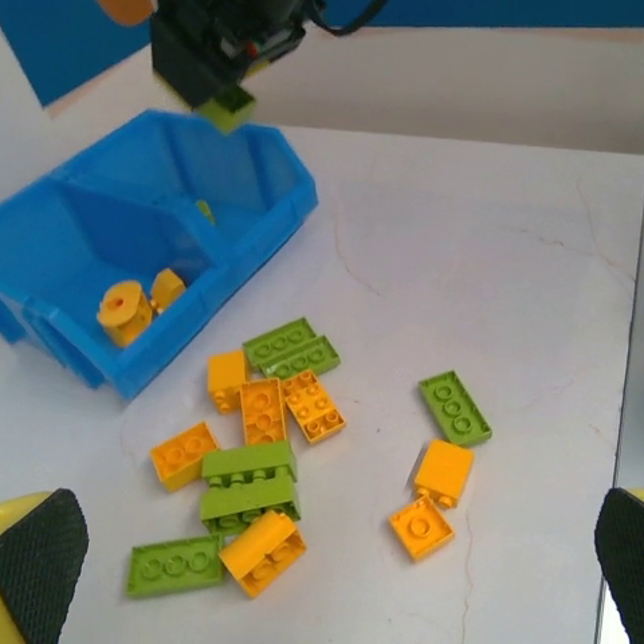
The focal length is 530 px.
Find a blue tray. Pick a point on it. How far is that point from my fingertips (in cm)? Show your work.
Where the fingertips would meet: at (338, 517), depth ≈ 9.4 cm
Blue tray: at (109, 218), depth ≈ 54.4 cm
Ahead = object depth − fingertip depth = 54.4 − 9.4 = 45.0 cm
Right of the fingertips ≈ -22.9 cm
Down from the fingertips ≈ -14.2 cm
Total distance = √(ahead² + right² + down²) = √(45.0² + (-22.9)² + (-14.2)²) = 52.5 cm
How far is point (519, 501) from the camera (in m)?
0.359
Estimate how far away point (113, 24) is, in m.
0.730
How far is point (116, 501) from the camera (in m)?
0.402
